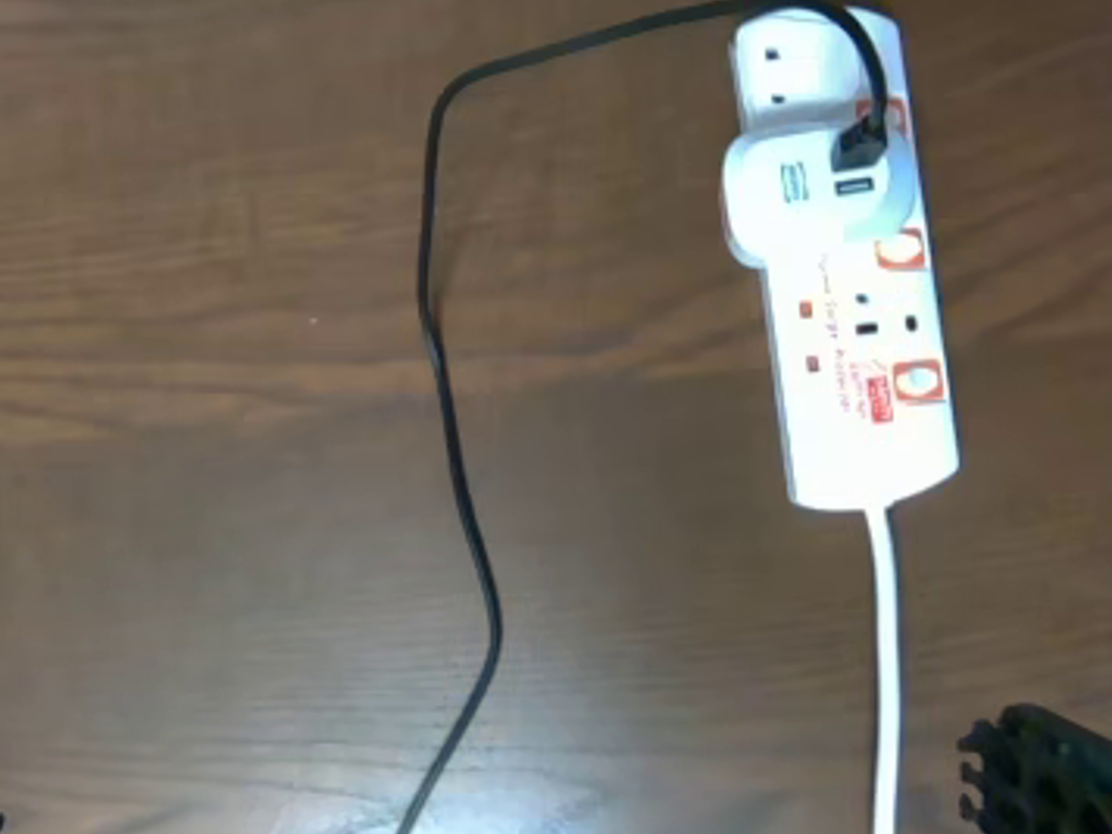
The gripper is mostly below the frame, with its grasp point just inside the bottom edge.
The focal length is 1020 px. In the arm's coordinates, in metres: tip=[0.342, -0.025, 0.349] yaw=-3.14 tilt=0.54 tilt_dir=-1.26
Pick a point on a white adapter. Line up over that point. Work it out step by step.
White adapter: at (829, 226)
Spot straight below the gripper: (583, 597)
Offset right in the picture ≈ 0.095 m
Offset up in the picture ≈ 0.144 m
Picture right, in the arm's axes = (cos(yaw), sin(yaw)) = (cos(-3.14), sin(-3.14)) = (-1.000, -0.002)
Picture up, in the arm's axes = (-sin(yaw), cos(yaw)) = (0.002, -1.000)
Move = offset right · picture right + offset up · picture up = 0.095 · (-1.000, -0.002) + 0.144 · (0.002, -1.000) = (-0.095, -0.144) m
Goal = tip + move = (0.342, -0.025) + (-0.095, -0.144) = (0.247, -0.169) m
Length of the move = √((-0.095)² + (-0.144)²) = 0.173 m
Lined up before moving (within 0.02 m)? 0.173 ≥ 0.02, so no
